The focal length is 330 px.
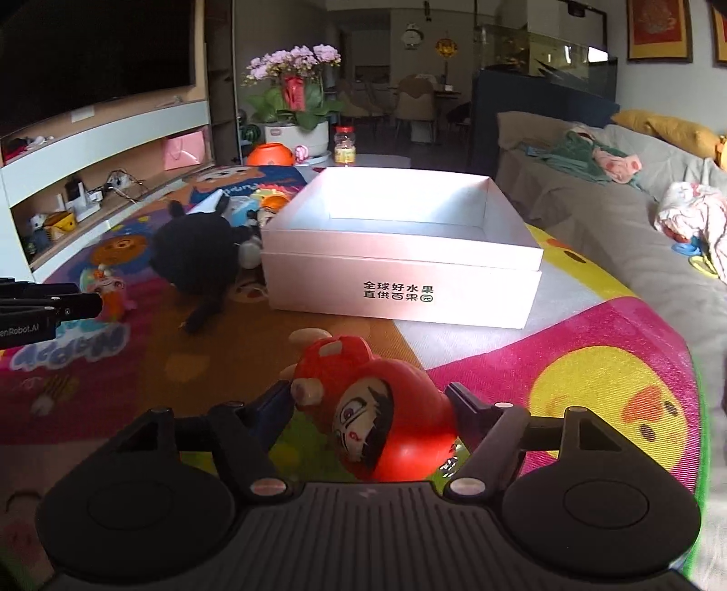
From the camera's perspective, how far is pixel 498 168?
1.713 m

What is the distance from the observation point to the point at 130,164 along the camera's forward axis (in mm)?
1749

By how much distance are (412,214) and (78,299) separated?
0.357 m

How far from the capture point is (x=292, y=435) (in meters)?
0.171

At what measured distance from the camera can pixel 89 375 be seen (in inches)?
7.60

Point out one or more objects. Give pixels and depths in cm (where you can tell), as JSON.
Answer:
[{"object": "red doll toy", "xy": [386, 423], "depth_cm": 9.8}, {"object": "flower pot", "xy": [312, 142], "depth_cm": 113.4}, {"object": "TV shelf", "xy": [91, 150]}, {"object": "open pink box", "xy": [405, 268], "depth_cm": 22.3}, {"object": "colourful play mat", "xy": [614, 364], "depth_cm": 19.7}, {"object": "grey sofa", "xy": [614, 218], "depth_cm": 73.8}]

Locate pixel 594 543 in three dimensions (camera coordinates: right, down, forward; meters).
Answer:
(0.036, 0.037, 0.034)

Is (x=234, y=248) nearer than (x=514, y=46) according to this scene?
Yes

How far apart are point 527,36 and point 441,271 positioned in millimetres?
2569

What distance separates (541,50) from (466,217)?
2364 mm

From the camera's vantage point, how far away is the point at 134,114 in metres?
1.469

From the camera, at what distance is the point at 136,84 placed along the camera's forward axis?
1427 mm

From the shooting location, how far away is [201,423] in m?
0.082

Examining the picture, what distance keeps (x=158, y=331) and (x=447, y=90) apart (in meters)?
4.181

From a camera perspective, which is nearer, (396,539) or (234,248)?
(396,539)

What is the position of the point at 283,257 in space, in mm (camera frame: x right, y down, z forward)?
(-59, -34, 231)

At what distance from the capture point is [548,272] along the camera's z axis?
11.94 inches

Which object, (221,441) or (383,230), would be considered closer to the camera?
(221,441)
